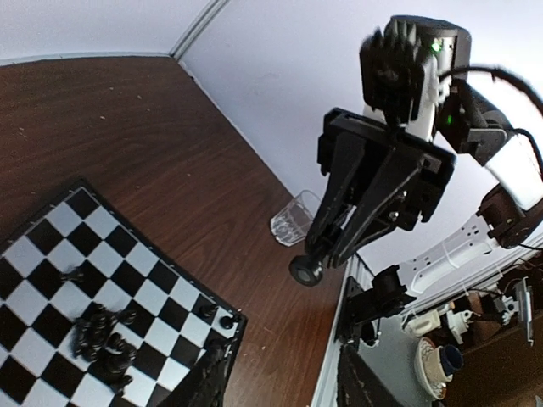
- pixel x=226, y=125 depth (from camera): 0.643 metres
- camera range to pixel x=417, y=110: 0.137 metres
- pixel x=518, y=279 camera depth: 0.628 metres
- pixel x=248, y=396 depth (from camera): 0.308 metres
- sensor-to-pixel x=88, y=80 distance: 0.379 metres
